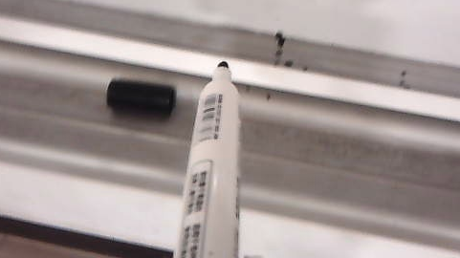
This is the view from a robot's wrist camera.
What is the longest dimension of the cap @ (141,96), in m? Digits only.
0.034

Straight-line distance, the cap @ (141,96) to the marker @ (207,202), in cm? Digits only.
12.4

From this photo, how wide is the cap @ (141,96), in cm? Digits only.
1.9

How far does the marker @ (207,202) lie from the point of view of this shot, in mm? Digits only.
104

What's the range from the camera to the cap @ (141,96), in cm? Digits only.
21.7

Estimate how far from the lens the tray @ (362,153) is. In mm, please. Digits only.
215

